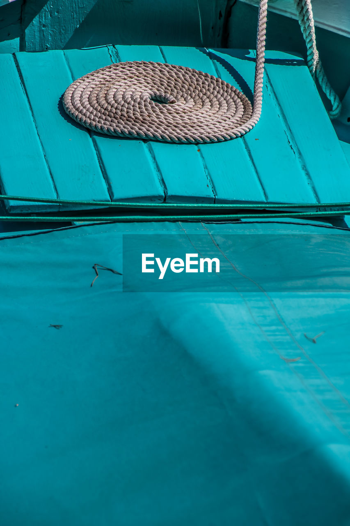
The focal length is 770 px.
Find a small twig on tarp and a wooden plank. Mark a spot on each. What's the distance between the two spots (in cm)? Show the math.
Small twig on tarp: pixel (103, 268), depth ≈ 157.3 cm
Wooden plank: pixel (115, 150), depth ≈ 191.4 cm
Offset across the image ≈ 29.4 cm
Depth offset = 191.4 - 157.3 = 34.1 cm
Straight-line distance = sqrt(offset across the image^2 + depth offset^2) = sqrt(29.4^2 + 34.1^2) = 45.0 cm
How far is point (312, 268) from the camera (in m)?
1.602
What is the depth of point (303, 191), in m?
1.940
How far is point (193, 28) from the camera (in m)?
2.291
